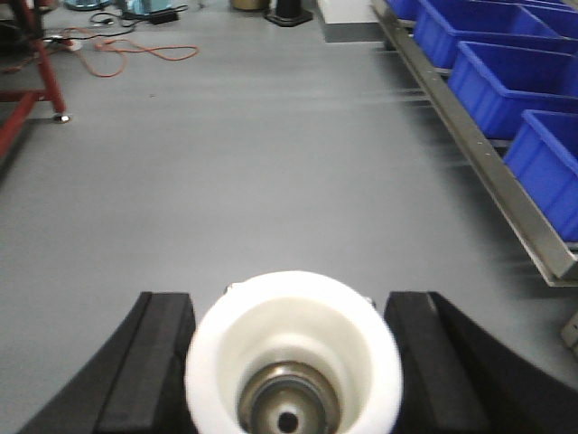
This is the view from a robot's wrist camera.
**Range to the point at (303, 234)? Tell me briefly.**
It's 1.55 m away.

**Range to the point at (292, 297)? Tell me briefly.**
It's 0.11 m away.

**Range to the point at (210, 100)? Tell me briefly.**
It's 2.12 m away.

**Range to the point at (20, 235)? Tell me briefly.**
It's 1.51 m away.

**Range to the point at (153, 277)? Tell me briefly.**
It's 1.41 m away.

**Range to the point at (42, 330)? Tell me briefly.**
It's 1.27 m away.

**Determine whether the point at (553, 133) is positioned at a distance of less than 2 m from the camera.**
yep

